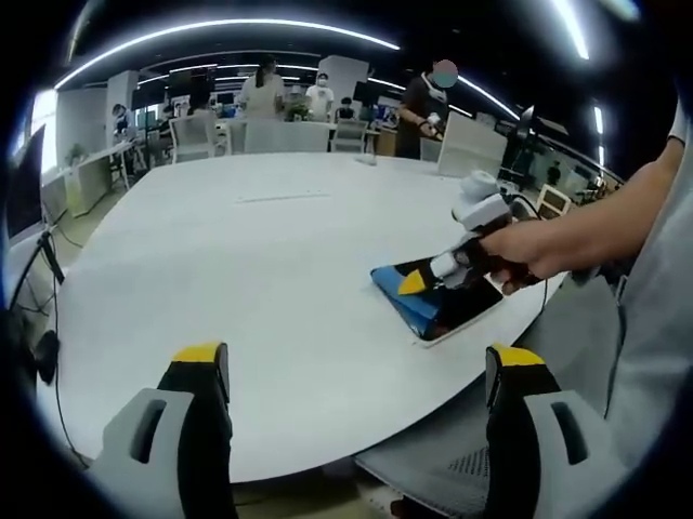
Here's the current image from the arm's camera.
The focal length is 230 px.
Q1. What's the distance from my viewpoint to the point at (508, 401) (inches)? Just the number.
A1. 2.4

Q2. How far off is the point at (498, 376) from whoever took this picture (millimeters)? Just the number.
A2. 76

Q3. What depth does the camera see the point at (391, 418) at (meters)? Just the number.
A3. 0.202

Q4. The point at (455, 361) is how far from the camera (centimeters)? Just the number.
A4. 27.3

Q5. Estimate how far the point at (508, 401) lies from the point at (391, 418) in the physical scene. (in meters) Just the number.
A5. 0.186

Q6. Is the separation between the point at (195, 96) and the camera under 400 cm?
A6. Yep.

